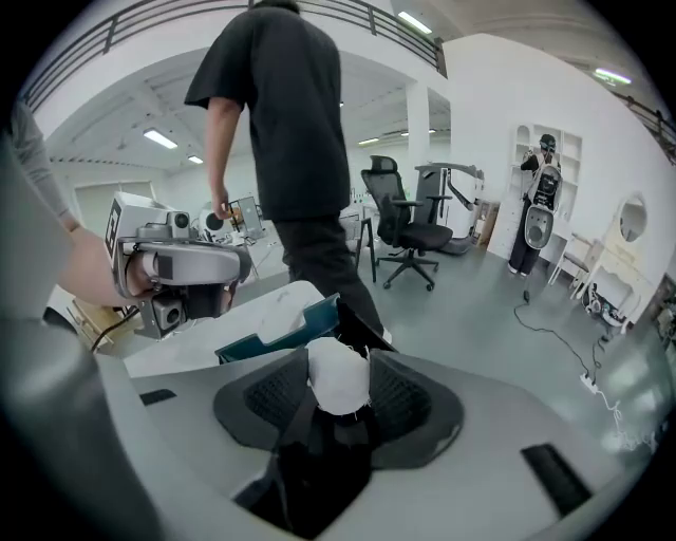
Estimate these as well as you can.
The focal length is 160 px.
1. Can you see whether point 442,232 or point 381,276 is farther from the camera?
1: point 442,232 2: point 381,276
2
2. Depth of point 463,147 minus depth of point 472,208?
1: 0.7 meters 2: 0.4 meters
2
3. From point 463,147, how far is point 442,232?
1: 2.2 meters 2: 1.4 meters 3: 0.6 meters 4: 0.9 meters
1
4. Taking depth into account, what's the distance between point 341,276 and point 381,276?
1: 1.5 meters 2: 1.0 meters 3: 0.7 meters
2
5. Find the distance between point 293,303 and the camera.
1: 1.0 meters 2: 0.5 meters 3: 0.2 meters 4: 2.1 meters
3
6. How far back from the lens is point 341,276?
1: 0.6 meters 2: 0.1 meters 3: 0.3 meters
1
7. What distance separates point 370,269 from the camera?
1: 1.6 meters 2: 2.7 meters
1
8. dist point 370,269 to point 293,303?
1: 1.0 meters 2: 0.5 meters 3: 1.4 meters 4: 0.7 meters
3
